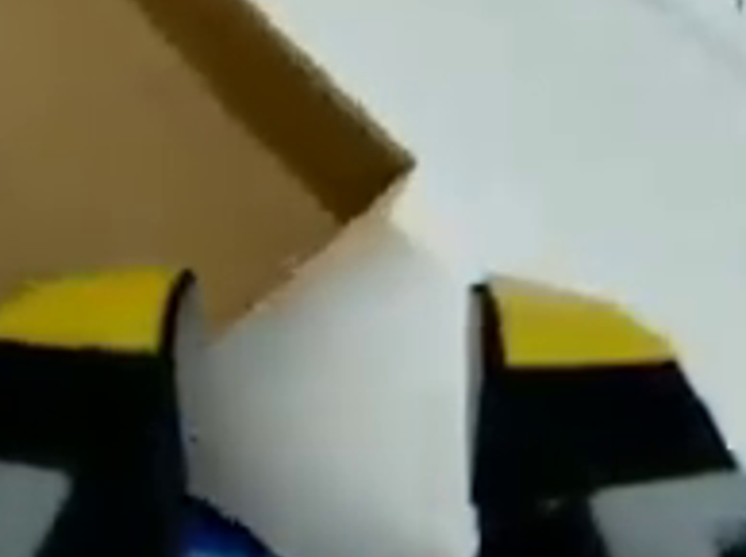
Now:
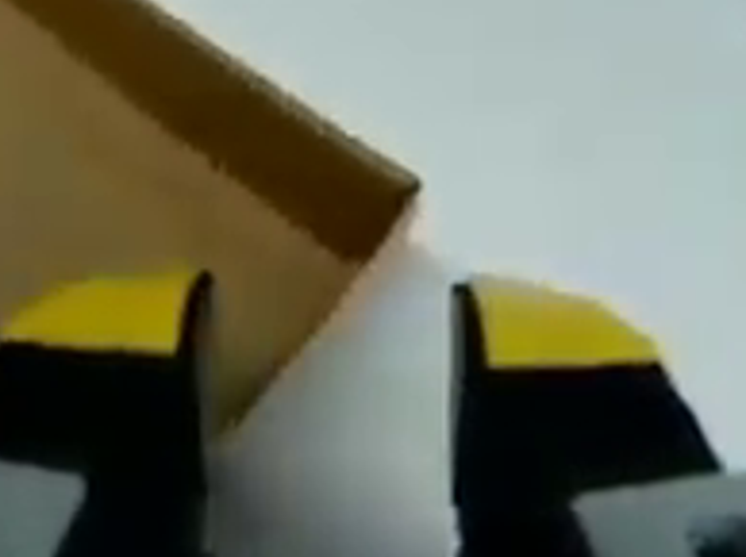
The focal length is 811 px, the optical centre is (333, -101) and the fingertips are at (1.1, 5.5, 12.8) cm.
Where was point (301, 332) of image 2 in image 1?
[294, 273]
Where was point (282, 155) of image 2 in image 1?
[305, 123]
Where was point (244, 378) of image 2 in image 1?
[220, 311]
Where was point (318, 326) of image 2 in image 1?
[297, 269]
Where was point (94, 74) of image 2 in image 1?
[148, 23]
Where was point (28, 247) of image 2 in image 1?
[69, 178]
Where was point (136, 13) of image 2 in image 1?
out of view
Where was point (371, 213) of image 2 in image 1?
[369, 182]
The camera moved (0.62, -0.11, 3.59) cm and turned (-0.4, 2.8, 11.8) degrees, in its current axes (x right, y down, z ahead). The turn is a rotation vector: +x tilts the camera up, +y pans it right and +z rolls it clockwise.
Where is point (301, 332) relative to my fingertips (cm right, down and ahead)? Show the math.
Match in image 1: (294, 273)
Lens distortion: too large to triangulate
Estimated depth: about 19.3 cm
Right of the camera: about -0.8 cm
Down from the camera: about 11.5 cm
Offset = (right, down, depth) - fingertips = (-0.8, 11.5, 19.3) - (1.1, 5.5, 12.8) = (-1.9, 6.0, 6.5) cm
Would the fingertips close on that exact spot? no
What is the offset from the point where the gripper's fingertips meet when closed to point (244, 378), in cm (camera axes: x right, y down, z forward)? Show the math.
Match in image 1: (220, 311)
Lens distortion: too large to triangulate
Estimated depth: about 18.3 cm
Right of the camera: about -2.3 cm
Down from the camera: about 12.4 cm
Offset = (right, down, depth) - fingertips = (-2.3, 12.4, 18.3) - (1.1, 5.5, 12.8) = (-3.4, 6.9, 5.5) cm
Would the fingertips close on that exact spot? no
